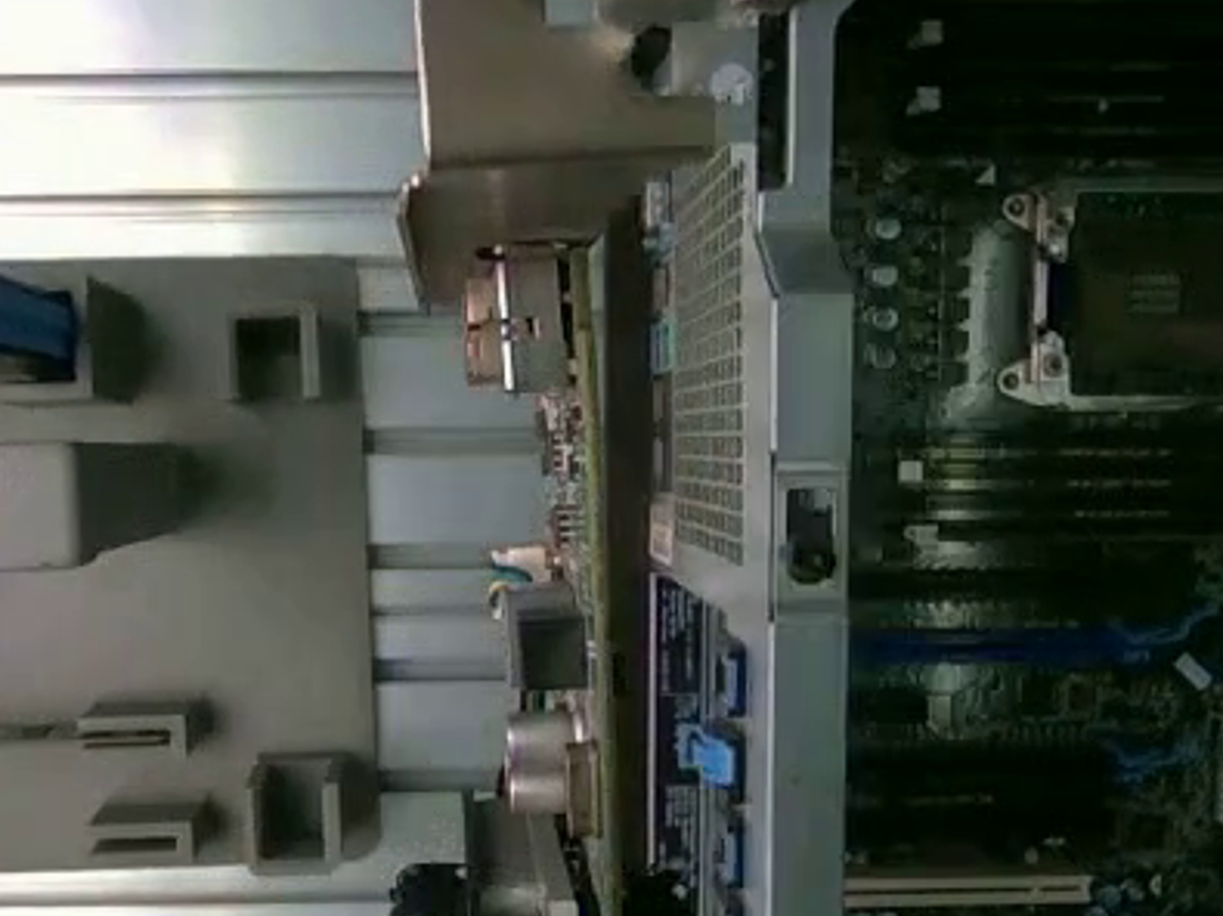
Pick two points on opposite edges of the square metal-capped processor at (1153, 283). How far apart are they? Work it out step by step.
True size ≈ 6.6 cm
Endpoints: (1153, 190), (1153, 394)
Size in the image = 394 − 190 = 204 px
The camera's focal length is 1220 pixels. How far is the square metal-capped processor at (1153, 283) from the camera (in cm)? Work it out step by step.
Distance from the camera = focal length × true size / size in the image = 1220 × 6.6 / 204 = 39.5 cm
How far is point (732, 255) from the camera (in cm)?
27.9
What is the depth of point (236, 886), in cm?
42.7
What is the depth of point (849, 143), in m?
0.387
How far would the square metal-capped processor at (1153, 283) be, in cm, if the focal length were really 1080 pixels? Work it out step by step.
Distance from the camera = focal length × true size / size in the image = 1080 × 6.6 / 204 = 34.9 cm
